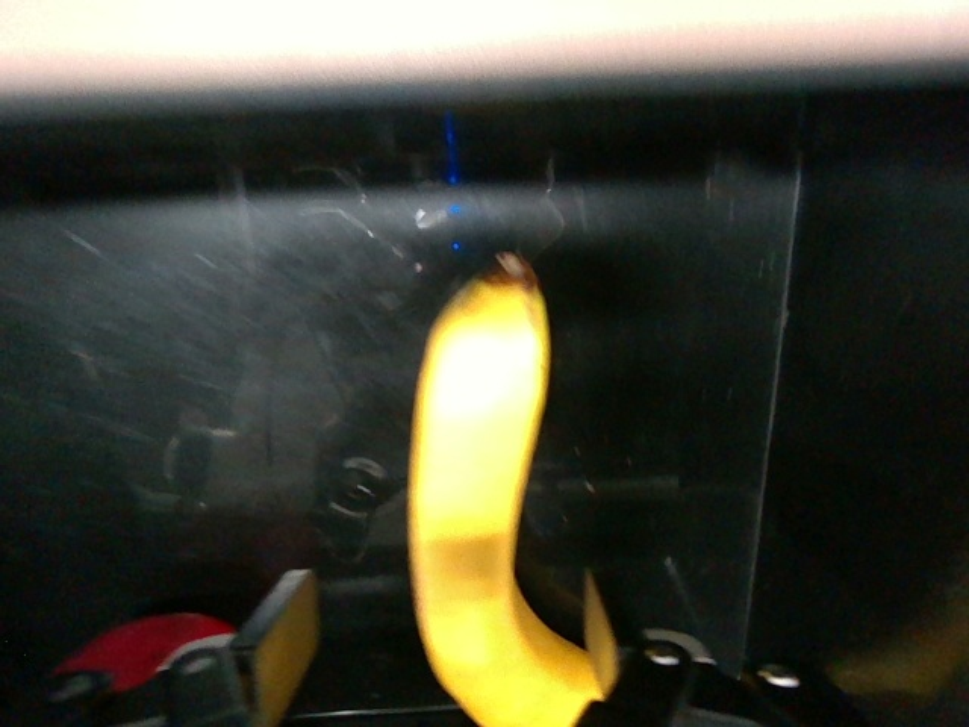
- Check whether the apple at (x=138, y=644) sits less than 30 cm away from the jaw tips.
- yes
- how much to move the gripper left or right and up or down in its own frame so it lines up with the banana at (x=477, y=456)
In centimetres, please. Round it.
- Go 1 cm to the right and 4 cm up.
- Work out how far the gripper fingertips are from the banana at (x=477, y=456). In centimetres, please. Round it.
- Around 4 cm, I'd say.
